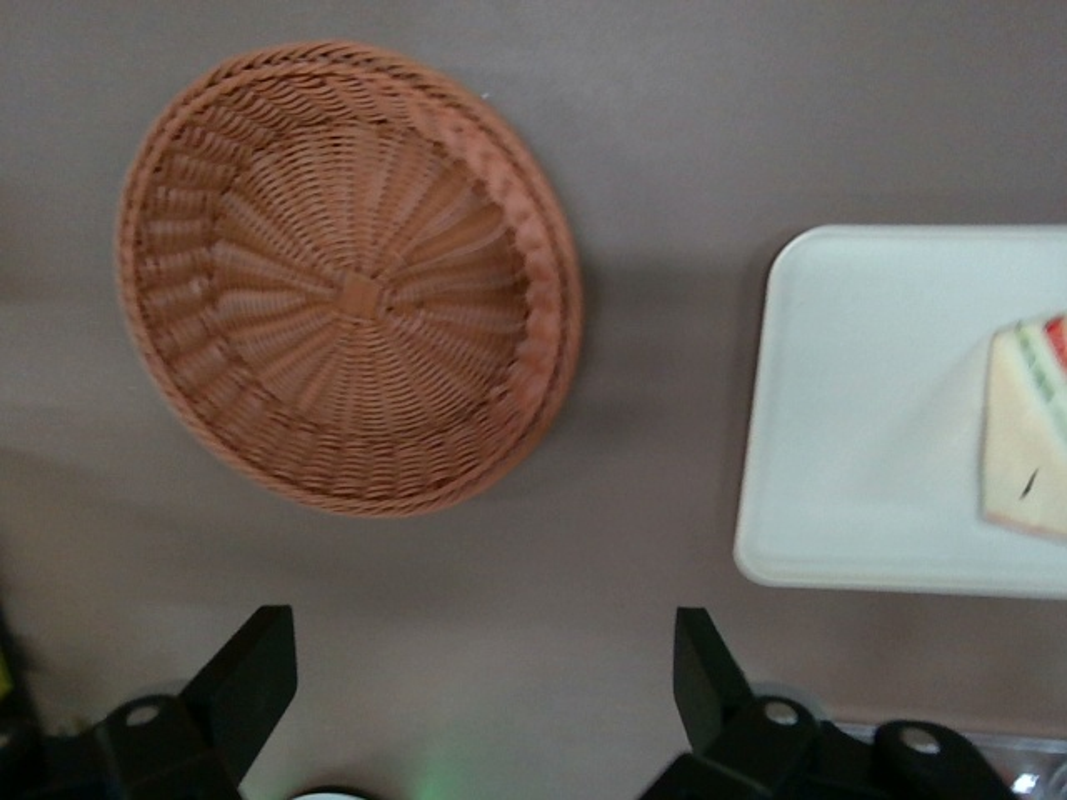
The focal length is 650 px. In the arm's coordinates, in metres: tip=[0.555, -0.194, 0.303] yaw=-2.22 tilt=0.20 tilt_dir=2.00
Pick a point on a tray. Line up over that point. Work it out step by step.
Tray: pixel (851, 417)
Going straight down, the gripper lands at: (554, 359)
Gap right in the image ~ 0.205 m
Gap up in the image ~ -0.054 m
Image right, in the arm's axes = (cos(yaw), sin(yaw)) = (cos(-2.22), sin(-2.22)) = (-0.605, -0.797)
Image up, in the arm's axes = (-sin(yaw), cos(yaw)) = (0.797, -0.605)
Move = gap right * image right + gap up * image up = 0.205 * (-0.605, -0.797) + (-0.054) * (0.797, -0.605) = (-0.167, -0.131) m
New position = tip + move = (0.555, -0.194) + (-0.167, -0.131) = (0.388, -0.325) m
Length of the move = sqrt((-0.167)**2 + (-0.131)**2) = 0.212 m
Lined up before moving (within 0.02 m)? 0.212 >= 0.02, so no
